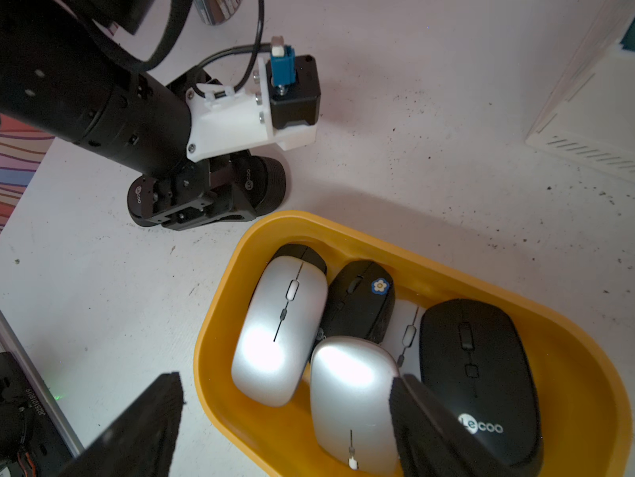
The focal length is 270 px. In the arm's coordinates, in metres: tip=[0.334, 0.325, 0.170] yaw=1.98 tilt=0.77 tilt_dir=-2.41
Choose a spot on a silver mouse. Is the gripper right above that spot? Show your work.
Silver mouse: pixel (352, 396)
Where the gripper would land: (333, 354)
Error right in the picture ~ 0.011 m
Error up in the picture ~ -0.023 m
Picture right, in the arm's axes = (cos(yaw), sin(yaw)) = (cos(1.98), sin(1.98)) = (-0.398, 0.917)
Picture up, in the arm's axes = (-sin(yaw), cos(yaw)) = (-0.917, -0.398)
Move = error right * picture right + error up * picture up = 0.011 * (-0.398, 0.917) + (-0.023) * (-0.917, -0.398) = (0.017, 0.019) m
Goal = tip + move = (0.334, 0.325) + (0.017, 0.019) = (0.351, 0.344) m
Length of the move = sqrt(0.017**2 + 0.019**2) = 0.025 m
Lined up (within 0.02 m)? 0.025 >= 0.02, so no
